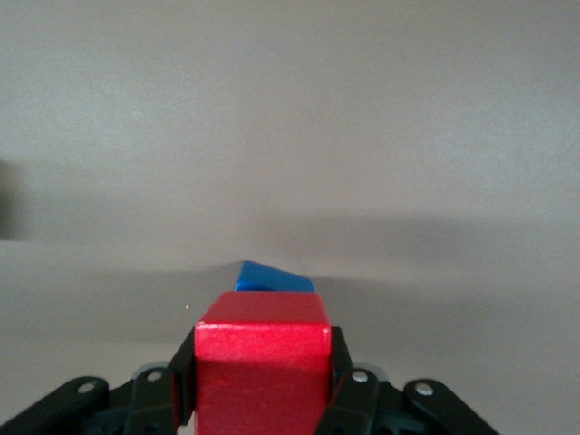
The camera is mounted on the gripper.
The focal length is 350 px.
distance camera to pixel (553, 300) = 25.8cm
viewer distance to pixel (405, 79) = 23.1cm
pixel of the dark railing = can't see any dark railing
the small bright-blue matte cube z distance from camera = 22.8cm
